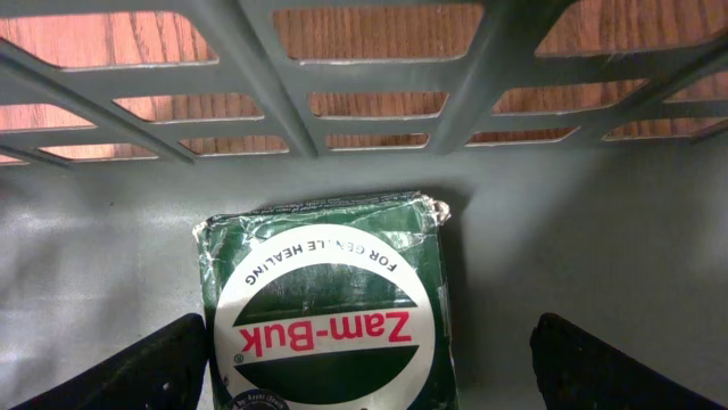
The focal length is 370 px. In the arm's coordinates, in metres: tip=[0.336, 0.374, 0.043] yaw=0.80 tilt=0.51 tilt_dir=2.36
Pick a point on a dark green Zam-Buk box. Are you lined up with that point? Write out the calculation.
Dark green Zam-Buk box: at (324, 289)
Spot straight below the gripper: (363, 336)
Error right in the image ≈ -0.010 m
Error up in the image ≈ 0.013 m
Image right, in the arm's axes = (cos(yaw), sin(yaw)) = (cos(0.80), sin(0.80)) = (0.697, 0.717)
Image up, in the arm's axes = (-sin(yaw), cos(yaw)) = (-0.717, 0.697)
Move = error right × image right + error up × image up = -0.010 × (0.697, 0.717) + 0.013 × (-0.717, 0.697) = (-0.016, 0.002) m
New position = tip + move = (0.336, 0.374) + (-0.016, 0.002) = (0.320, 0.376) m
Distance to move = √((-0.016)² + 0.002²) = 0.016 m
Lined up (within 0.02 m)? 0.016 < 0.02, so yes
